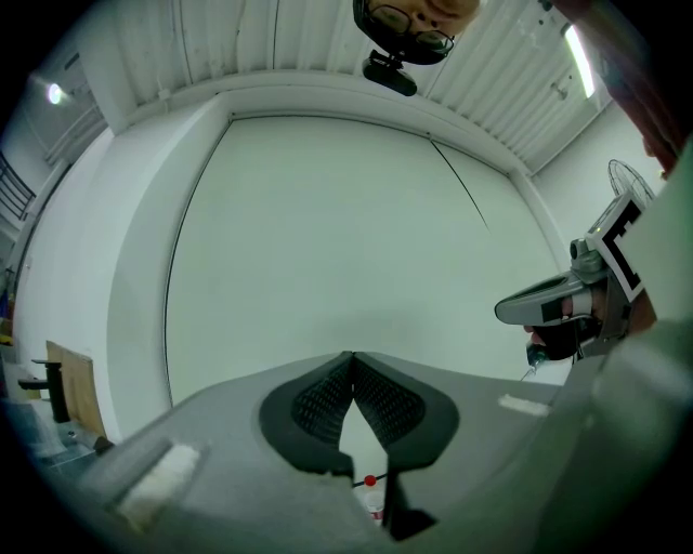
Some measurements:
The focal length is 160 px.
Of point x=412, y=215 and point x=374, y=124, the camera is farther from point x=374, y=124.
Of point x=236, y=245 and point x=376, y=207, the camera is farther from point x=376, y=207.
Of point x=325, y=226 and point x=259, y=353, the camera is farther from point x=325, y=226.
